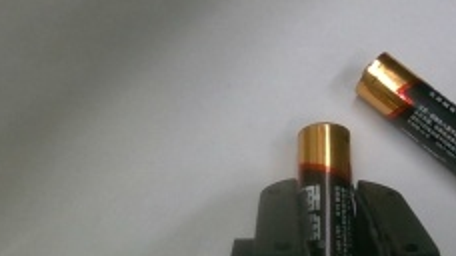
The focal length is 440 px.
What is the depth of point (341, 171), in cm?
9.4
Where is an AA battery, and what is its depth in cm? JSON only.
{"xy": [427, 117], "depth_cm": 11.8}
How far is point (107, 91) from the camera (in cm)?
12.3
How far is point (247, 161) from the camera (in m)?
0.122
